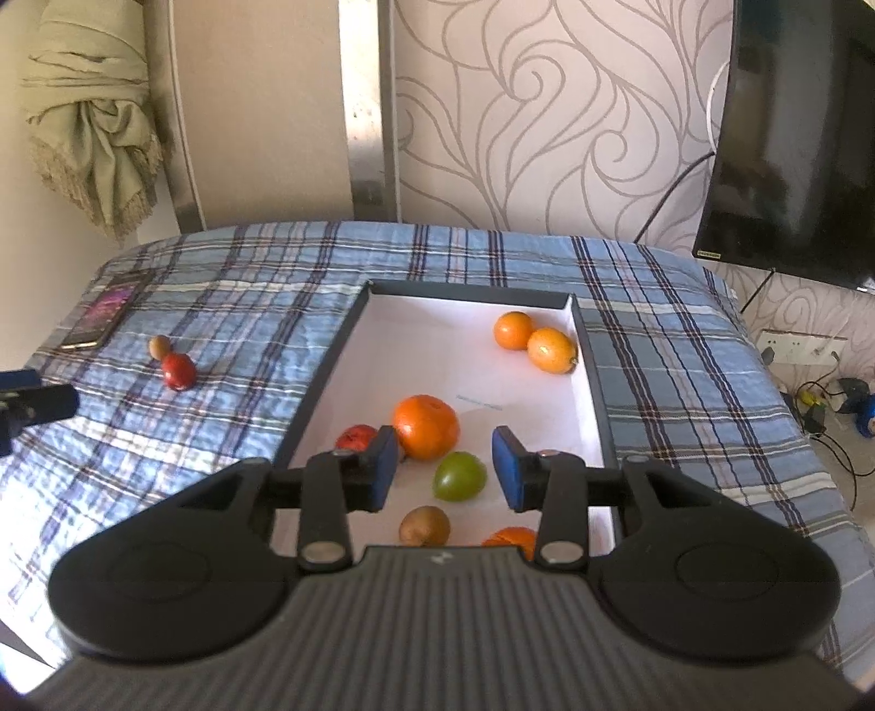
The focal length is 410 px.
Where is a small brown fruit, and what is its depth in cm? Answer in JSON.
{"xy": [159, 347], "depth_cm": 30.6}
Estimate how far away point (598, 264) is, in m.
0.432
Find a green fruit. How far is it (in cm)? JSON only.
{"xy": [460, 477], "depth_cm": 20.0}
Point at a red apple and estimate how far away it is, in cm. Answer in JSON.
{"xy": [350, 435], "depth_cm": 21.5}
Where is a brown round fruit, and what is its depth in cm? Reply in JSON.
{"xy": [426, 524], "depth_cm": 18.0}
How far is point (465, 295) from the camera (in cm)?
33.2
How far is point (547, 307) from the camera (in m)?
0.328
